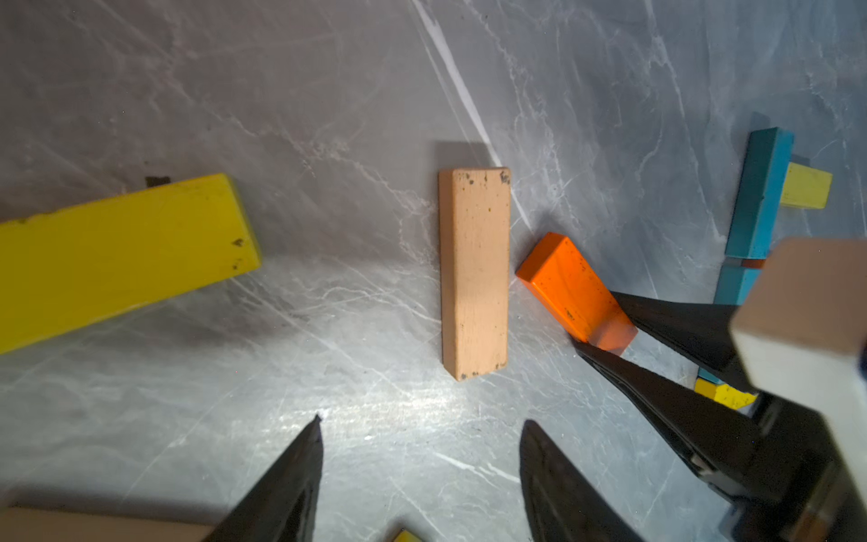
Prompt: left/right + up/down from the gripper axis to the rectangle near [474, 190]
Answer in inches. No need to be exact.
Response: right by 1in, then up by 2in

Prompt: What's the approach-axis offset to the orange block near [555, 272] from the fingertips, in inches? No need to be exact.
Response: 3in

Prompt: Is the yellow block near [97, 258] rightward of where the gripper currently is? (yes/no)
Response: no

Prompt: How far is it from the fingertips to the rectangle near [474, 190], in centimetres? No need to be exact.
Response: 9cm

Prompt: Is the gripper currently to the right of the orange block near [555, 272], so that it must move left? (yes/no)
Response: no

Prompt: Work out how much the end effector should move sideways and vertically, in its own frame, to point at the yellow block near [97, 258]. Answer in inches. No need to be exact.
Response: left by 4in, then up by 2in

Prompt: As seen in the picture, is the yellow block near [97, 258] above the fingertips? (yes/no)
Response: yes

